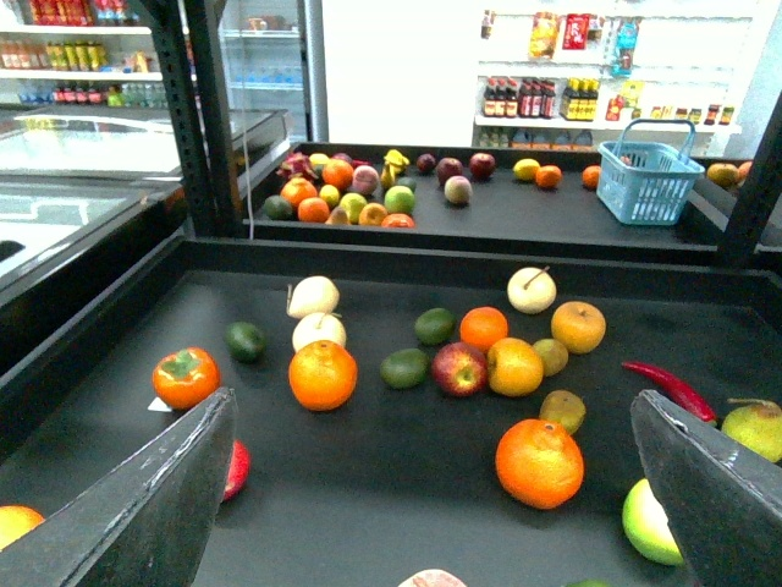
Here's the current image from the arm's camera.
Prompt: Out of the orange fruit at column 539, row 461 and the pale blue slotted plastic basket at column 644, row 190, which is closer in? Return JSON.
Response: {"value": "orange fruit"}

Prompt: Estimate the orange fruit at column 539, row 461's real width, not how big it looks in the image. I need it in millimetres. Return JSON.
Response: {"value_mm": 96}

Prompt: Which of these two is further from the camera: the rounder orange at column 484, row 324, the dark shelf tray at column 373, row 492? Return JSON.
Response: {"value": "rounder orange"}

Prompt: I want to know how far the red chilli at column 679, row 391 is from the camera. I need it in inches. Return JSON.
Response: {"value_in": 27.4}

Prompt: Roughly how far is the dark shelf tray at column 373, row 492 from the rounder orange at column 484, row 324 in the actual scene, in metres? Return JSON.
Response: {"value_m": 0.321}

